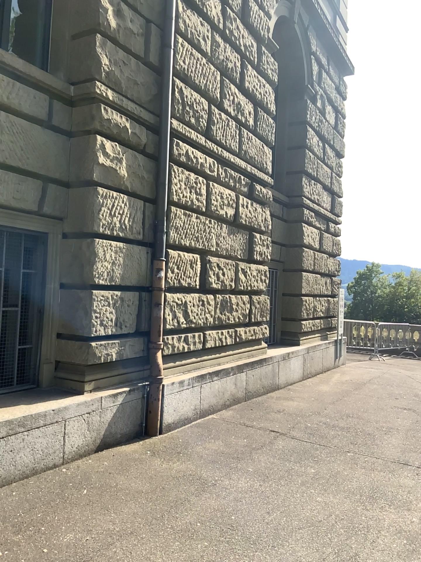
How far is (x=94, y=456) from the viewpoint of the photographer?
4.36m

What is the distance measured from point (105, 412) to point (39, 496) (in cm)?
116

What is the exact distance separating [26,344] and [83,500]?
1.67m

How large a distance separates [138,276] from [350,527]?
118 inches

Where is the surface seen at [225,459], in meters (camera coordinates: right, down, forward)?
(0.16, 1.77, 4.52)

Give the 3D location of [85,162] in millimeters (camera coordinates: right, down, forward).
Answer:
(-1254, -1134, 4738)

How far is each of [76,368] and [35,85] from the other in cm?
270

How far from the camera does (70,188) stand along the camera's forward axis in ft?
15.3

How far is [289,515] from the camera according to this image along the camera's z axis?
3492mm

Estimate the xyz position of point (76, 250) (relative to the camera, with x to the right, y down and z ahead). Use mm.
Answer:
(-1325, -245, 4676)

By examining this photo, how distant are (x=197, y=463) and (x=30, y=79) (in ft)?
12.7

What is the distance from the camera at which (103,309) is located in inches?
187

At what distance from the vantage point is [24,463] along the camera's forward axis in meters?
3.78

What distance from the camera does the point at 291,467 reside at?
442cm

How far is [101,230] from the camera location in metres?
4.73

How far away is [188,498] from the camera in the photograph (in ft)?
11.9

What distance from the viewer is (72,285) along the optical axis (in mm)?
4637
